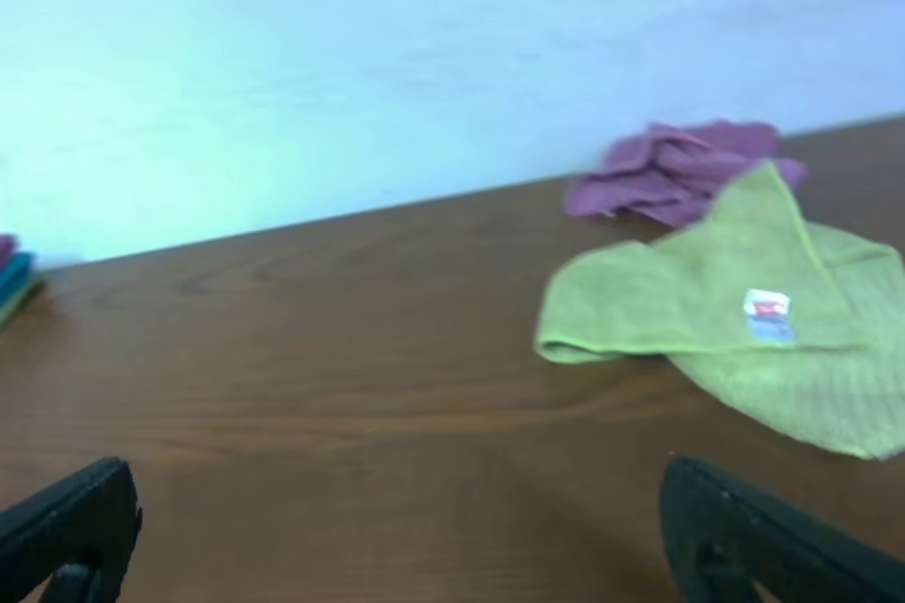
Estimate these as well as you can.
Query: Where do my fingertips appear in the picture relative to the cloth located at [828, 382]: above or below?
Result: below
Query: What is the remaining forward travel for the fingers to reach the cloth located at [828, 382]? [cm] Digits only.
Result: 18.3
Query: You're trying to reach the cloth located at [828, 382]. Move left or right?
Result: right
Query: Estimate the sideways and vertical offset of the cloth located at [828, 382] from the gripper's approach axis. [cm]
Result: right: 24.2 / down: 9.5
